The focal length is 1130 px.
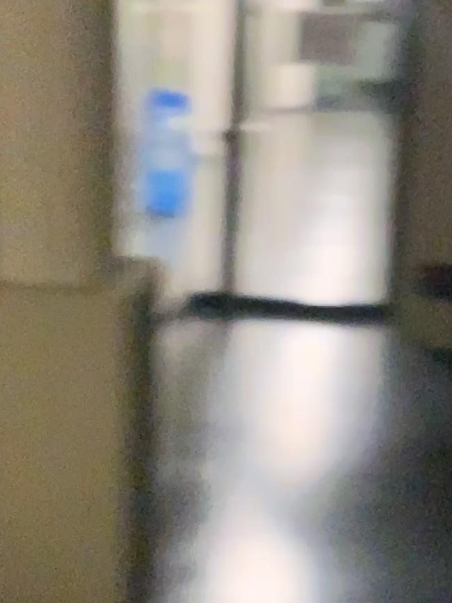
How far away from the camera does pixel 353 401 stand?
488cm

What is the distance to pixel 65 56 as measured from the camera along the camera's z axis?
2.63 m

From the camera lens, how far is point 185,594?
10.2ft

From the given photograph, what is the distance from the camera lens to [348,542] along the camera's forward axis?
11.6ft

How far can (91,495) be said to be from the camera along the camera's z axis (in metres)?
2.77

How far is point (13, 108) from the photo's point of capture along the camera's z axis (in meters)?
2.62
